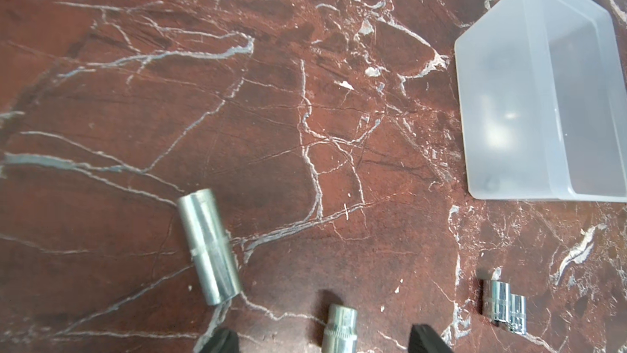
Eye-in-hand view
Depth-wise, along the approach, the short socket seen at (340, 333) lies in front of the fingers by four centimetres.
Centering the tool tip on the short socket seen at (340, 333) calls for a sideways translation of one centimetre right.
